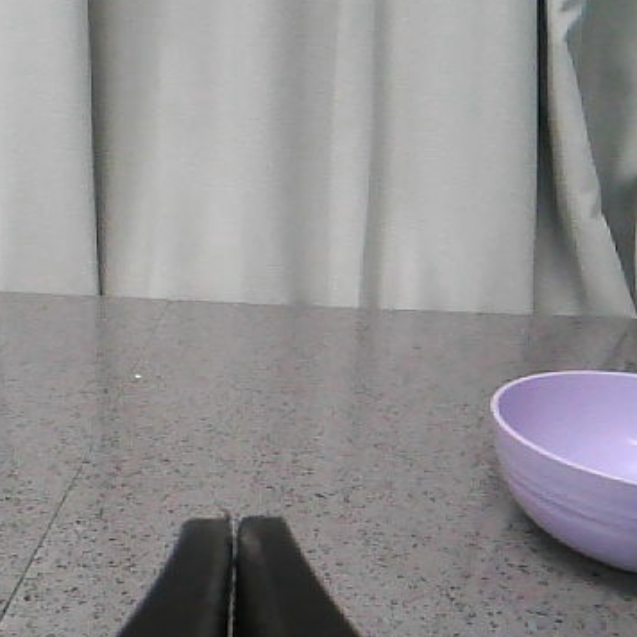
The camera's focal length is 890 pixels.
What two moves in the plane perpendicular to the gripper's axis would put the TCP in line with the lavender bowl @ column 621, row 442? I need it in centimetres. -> Shift 19.4 cm right and 12.3 cm down.
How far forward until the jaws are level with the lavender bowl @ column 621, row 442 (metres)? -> The lavender bowl @ column 621, row 442: 0.293 m.
